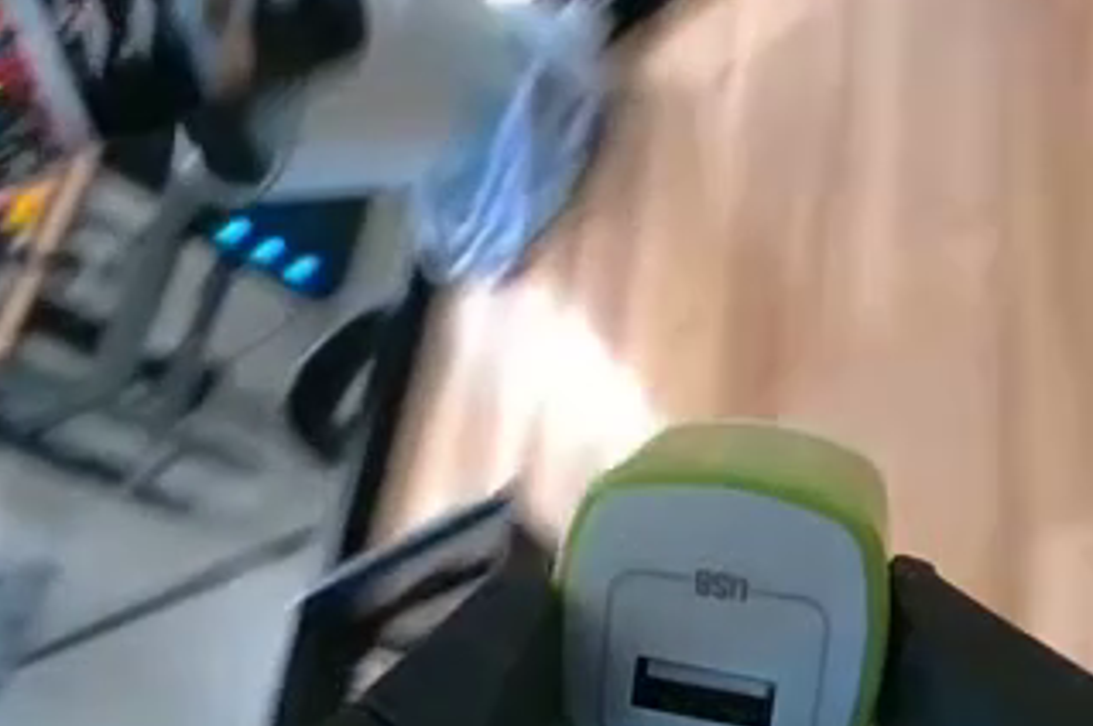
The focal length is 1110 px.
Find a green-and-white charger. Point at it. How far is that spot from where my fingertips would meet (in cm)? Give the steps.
Where the fingertips would meet: at (722, 630), depth ≈ 11.0 cm
Green-and-white charger: at (724, 559), depth ≈ 9.2 cm
Ahead = object depth - fingertip depth = 9.2 - 11.0 = -1.8 cm
Right of the fingertips ≈ -0.1 cm
Down from the fingertips ≈ -0.9 cm
Distance = √(ahead² + right² + down²) = √((-1.8)² + (-0.1)² + (-0.9)²) = 2.0 cm
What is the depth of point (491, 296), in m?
0.60
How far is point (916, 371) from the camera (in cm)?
33.0
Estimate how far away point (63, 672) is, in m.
3.56
